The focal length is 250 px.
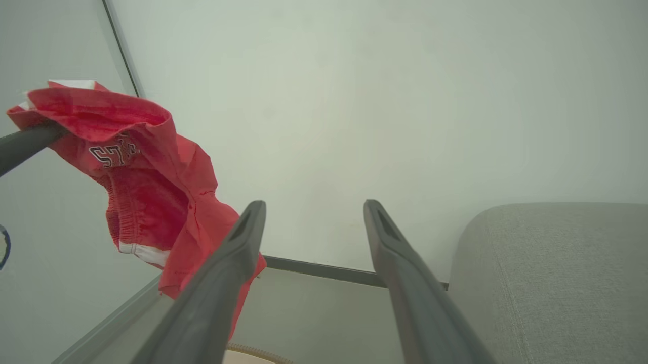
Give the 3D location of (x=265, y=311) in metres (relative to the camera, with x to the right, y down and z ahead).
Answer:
(-0.182, 0.336, 0.756)

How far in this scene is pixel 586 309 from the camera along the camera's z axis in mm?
242

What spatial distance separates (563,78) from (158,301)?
1175 mm

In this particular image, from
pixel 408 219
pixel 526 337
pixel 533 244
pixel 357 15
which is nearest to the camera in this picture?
pixel 526 337

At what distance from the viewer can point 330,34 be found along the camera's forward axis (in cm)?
49.5

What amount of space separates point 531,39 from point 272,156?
0.585m

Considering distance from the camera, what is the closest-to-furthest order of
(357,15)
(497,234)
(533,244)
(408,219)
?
1. (533,244)
2. (497,234)
3. (357,15)
4. (408,219)

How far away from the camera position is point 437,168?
0.537 metres

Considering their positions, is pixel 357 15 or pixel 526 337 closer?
pixel 526 337

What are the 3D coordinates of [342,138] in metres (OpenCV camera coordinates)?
(0.042, -0.149, 0.588)

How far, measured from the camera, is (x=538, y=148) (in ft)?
1.476

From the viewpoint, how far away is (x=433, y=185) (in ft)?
1.829

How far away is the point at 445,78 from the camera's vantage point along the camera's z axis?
45.8 centimetres

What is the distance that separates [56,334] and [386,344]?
0.821 metres

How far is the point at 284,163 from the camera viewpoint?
685mm

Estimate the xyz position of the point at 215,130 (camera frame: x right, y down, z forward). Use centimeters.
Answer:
(-31.7, -20.6, 72.2)

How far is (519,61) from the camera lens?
40.5cm

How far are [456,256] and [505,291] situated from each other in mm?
261

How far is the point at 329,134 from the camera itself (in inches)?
23.45

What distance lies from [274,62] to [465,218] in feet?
1.849

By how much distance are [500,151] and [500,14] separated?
23.3 centimetres

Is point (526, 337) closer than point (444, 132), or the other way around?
point (526, 337)

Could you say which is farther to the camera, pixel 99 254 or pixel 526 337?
pixel 99 254
